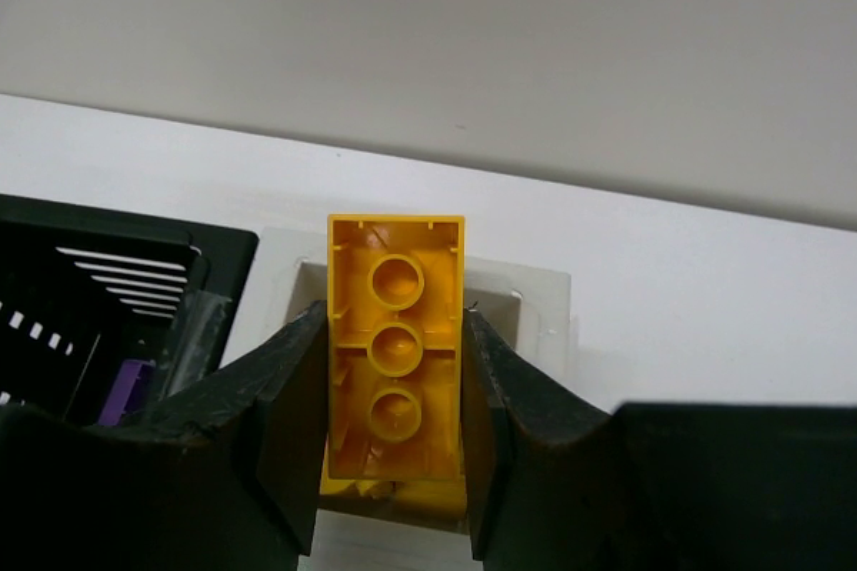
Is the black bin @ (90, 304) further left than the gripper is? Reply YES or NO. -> YES
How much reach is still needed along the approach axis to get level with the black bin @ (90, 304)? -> about 6.0 centimeters
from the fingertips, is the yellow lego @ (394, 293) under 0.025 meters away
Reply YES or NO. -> YES
